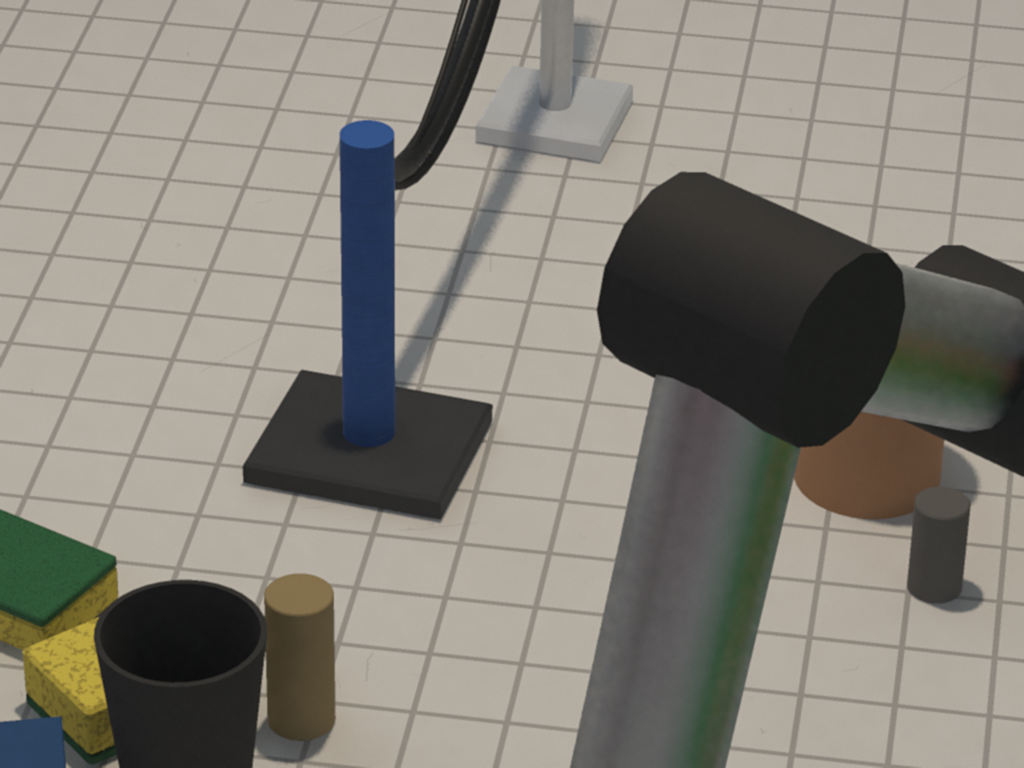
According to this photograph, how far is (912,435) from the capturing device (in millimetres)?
2036

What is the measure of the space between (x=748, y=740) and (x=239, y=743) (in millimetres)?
270

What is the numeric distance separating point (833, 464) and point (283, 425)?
0.303m

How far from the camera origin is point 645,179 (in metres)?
2.349

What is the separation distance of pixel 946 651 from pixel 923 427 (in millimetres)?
287

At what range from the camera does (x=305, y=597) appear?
6.127 ft

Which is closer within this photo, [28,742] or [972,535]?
[28,742]

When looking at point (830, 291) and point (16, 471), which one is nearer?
point (830, 291)

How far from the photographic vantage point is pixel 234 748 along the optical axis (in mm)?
1797

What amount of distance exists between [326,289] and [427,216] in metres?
0.101

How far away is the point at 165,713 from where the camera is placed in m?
1.767

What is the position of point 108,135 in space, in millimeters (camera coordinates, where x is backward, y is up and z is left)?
(-2383, 155, 252)

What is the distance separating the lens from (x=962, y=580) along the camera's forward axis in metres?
2.003

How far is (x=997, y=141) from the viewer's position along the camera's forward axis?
2.393 meters

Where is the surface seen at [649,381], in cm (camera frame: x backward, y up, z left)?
(-216.8, 0.1, -7.8)

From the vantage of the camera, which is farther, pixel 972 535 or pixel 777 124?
pixel 777 124

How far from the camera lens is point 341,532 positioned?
204.5cm
